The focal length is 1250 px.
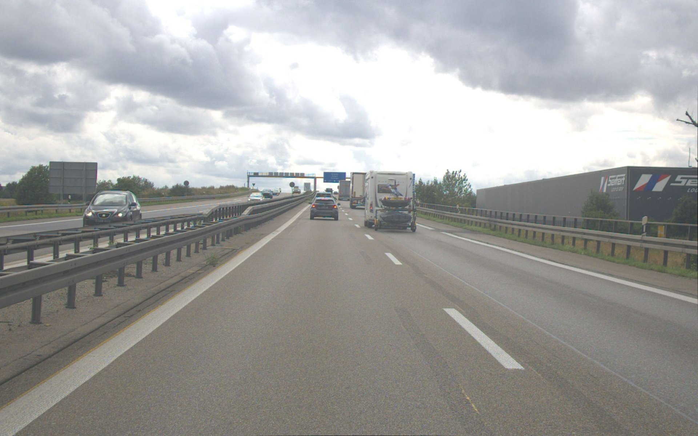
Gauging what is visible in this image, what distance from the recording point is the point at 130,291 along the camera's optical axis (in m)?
19.3

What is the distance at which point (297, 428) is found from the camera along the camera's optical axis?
8.21 metres

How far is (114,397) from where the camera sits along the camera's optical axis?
9.45m

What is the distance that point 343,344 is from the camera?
12856 millimetres

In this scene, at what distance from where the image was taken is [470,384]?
33.2 ft

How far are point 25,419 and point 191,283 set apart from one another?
13.1 metres

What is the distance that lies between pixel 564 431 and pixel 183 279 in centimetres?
1501

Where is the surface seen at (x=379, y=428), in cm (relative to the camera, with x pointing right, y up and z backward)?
(22, -141, -825)

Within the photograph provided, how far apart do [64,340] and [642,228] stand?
25.8 meters

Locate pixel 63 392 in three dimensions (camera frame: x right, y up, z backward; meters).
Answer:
(-2.18, -1.37, -9.57)

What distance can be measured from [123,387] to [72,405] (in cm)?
83

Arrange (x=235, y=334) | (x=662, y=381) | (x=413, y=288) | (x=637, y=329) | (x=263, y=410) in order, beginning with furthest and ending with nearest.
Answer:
(x=413, y=288) > (x=637, y=329) > (x=235, y=334) > (x=662, y=381) > (x=263, y=410)

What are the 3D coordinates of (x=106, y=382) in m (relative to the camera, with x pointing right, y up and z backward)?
(-1.96, -1.37, -10.18)

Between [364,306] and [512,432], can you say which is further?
[364,306]

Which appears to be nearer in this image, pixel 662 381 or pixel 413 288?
pixel 662 381

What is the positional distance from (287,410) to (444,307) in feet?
28.6

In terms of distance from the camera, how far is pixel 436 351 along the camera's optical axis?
40.6 feet

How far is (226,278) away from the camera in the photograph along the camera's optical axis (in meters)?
22.7

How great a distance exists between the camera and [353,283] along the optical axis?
21.8 metres

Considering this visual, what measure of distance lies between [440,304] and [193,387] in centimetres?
836

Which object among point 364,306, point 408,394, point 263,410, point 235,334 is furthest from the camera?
point 364,306

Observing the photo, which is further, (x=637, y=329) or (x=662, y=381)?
(x=637, y=329)

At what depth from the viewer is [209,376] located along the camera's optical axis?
10442mm
